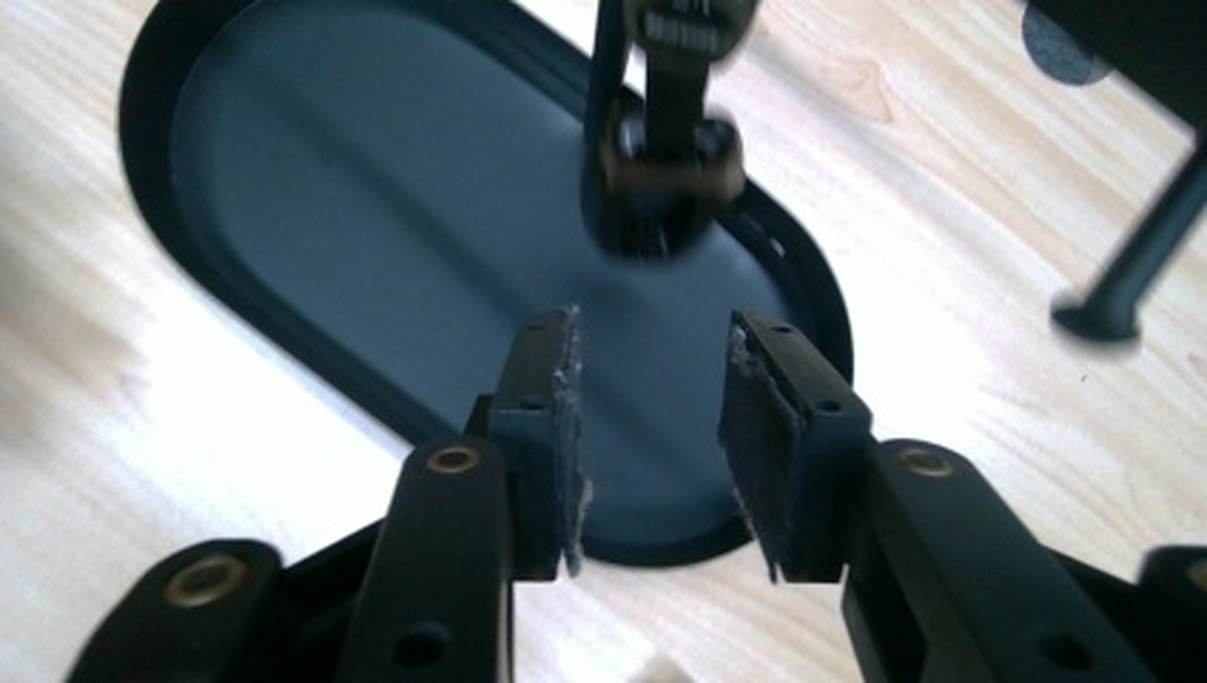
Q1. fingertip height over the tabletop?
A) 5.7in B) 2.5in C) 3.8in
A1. A

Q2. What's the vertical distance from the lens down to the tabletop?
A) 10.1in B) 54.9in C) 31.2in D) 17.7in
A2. A

